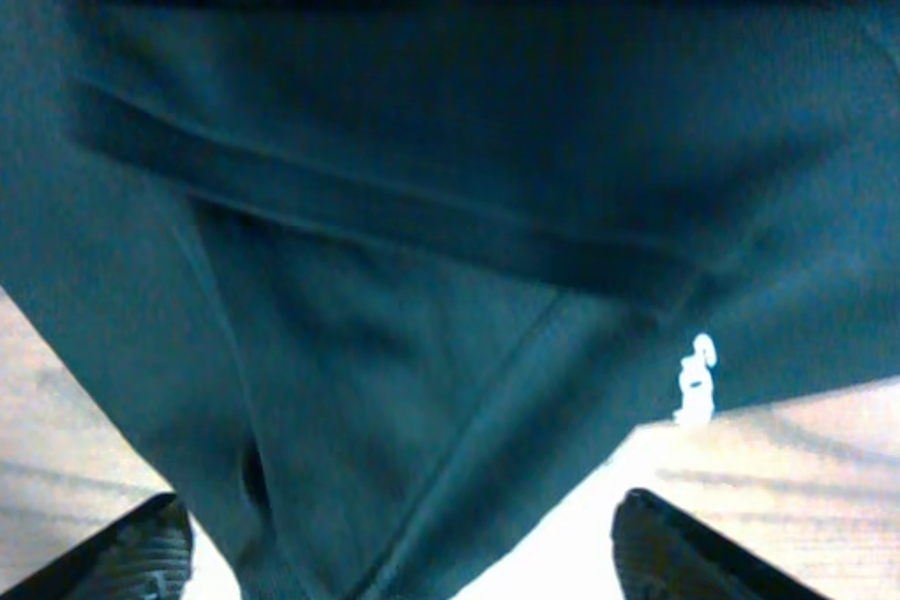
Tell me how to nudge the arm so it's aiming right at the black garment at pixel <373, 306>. left: 8 millimeters / up: 5 millimeters
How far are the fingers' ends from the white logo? about 117 millimeters
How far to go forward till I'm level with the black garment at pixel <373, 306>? about 75 millimeters
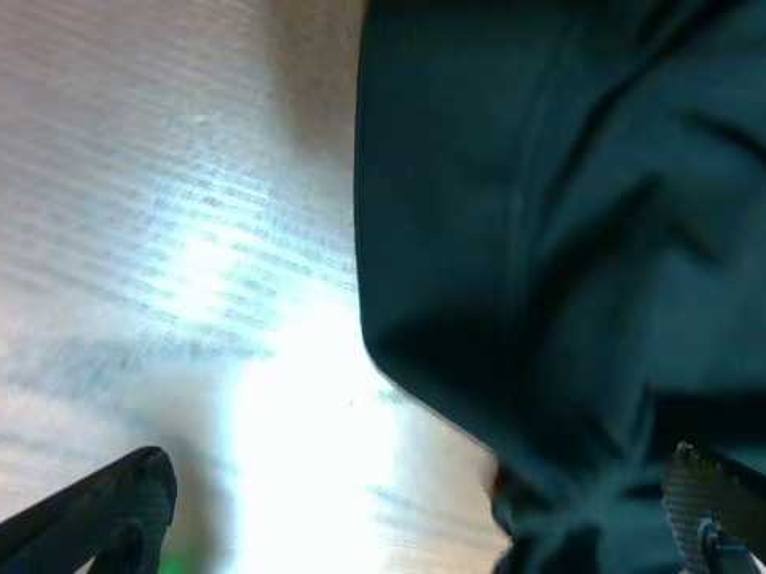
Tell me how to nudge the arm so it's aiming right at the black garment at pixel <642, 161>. right: 88 millimeters / up: 27 millimeters
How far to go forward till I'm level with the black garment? about 135 millimeters
